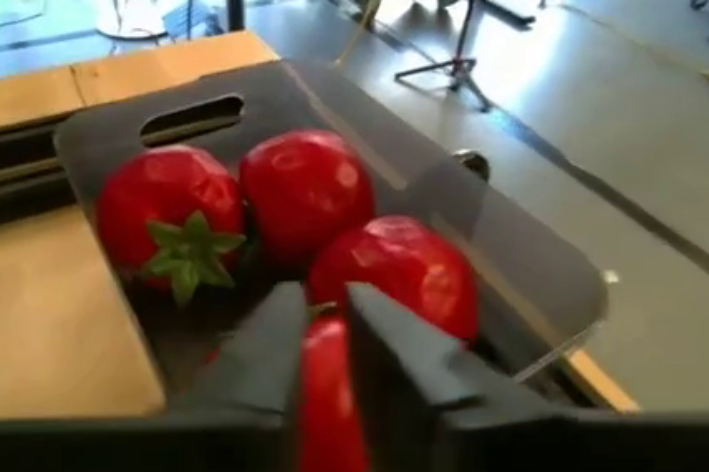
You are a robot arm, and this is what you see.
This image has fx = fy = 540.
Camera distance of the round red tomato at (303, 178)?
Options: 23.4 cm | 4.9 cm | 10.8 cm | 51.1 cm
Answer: 23.4 cm
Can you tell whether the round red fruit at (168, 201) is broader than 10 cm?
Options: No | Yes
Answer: No
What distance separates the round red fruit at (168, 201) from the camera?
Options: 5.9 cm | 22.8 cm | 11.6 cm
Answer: 22.8 cm
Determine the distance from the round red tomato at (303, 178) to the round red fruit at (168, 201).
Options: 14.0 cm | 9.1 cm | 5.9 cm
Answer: 5.9 cm
